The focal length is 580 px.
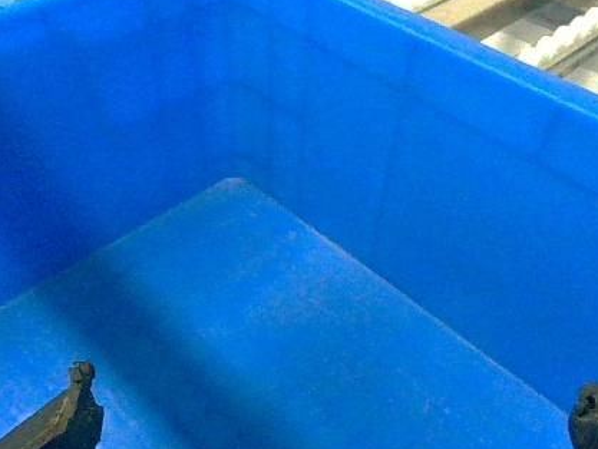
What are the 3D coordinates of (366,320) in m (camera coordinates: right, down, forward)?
(0.039, 0.057, 0.337)

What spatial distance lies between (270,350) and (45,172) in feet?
0.52

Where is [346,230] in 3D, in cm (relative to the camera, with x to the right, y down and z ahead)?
(2.9, 0.4, 35.9)

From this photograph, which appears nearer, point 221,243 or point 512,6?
point 221,243

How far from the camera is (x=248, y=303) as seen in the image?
34.5cm

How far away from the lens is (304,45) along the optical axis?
0.31 metres

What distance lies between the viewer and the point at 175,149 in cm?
36.8

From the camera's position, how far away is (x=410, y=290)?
342 mm

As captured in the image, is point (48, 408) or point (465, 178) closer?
point (48, 408)

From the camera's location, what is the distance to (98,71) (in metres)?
0.30

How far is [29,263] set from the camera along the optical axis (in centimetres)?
33.3

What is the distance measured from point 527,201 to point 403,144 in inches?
2.62

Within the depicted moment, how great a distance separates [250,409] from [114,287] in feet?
0.39

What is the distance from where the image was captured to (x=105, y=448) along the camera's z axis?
11.07 inches

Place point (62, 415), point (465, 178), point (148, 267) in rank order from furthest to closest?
1. point (148, 267)
2. point (465, 178)
3. point (62, 415)

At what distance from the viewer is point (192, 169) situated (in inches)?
15.31

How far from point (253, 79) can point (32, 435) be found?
29.7 cm

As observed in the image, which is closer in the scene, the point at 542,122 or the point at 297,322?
the point at 542,122

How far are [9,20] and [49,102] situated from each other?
4.3 centimetres

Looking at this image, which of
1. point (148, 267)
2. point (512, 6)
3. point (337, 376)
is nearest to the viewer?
point (337, 376)

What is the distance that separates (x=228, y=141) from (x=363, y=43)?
14.2 cm

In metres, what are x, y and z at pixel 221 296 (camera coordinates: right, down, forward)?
(-0.048, 0.044, 0.348)

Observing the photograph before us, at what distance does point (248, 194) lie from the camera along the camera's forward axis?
15.95 inches
